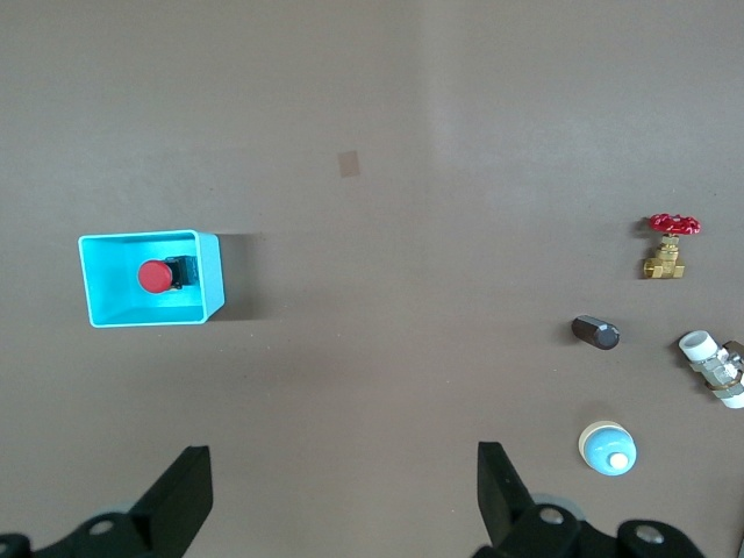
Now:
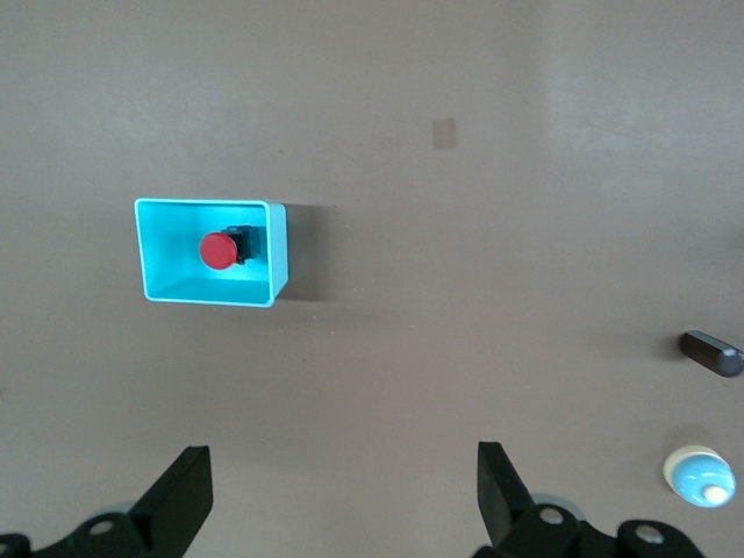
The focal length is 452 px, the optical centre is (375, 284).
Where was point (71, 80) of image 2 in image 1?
[22, 141]
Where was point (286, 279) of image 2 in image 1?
[222, 301]
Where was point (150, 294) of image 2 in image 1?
[96, 322]
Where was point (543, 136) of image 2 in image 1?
[431, 159]
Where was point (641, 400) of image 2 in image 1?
[548, 383]
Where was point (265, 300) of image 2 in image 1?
[200, 318]
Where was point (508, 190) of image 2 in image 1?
[408, 206]
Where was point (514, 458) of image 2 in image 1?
[445, 451]
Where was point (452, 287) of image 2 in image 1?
[371, 296]
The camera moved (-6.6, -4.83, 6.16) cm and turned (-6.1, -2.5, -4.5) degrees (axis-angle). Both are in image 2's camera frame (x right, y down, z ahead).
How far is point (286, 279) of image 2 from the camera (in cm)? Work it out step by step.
Same point in image 1: (222, 301)
Lens distortion: small
Corrected for the turn = (222, 301) rotated by (6.1, 2.5, 4.5) degrees = (244, 242)
Parallax in x = 244 - 286 = -42 px
Pixels from centre = 244 - 375 = -131 px
Depth = (focal length · move right - pixels from centre · move ahead) / parallax = (452 · (-6.6) - (-131) · 6.16) / (-42) = (-2983.2 - (-806.96)) / (-42) = -2176.24 / (-42) = 51.8 cm
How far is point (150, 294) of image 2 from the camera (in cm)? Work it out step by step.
Same point in image 1: (96, 322)
Lens distortion: small
Corrected for the turn = (96, 322) rotated by (6.1, 2.5, 4.5) degrees = (123, 253)
Parallax in y = 253 - 294 = -41 px
Pixels from centre = 253 - 284 = -31 px
Depth = (focal length · move down - pixels from centre · move ahead) / parallax = (452 · (-4.83) - (-31) · 6.16) / (-41) = (-2183.16 - (-190.96)) / (-41) = -1992.2 / (-41) = 48.6 cm
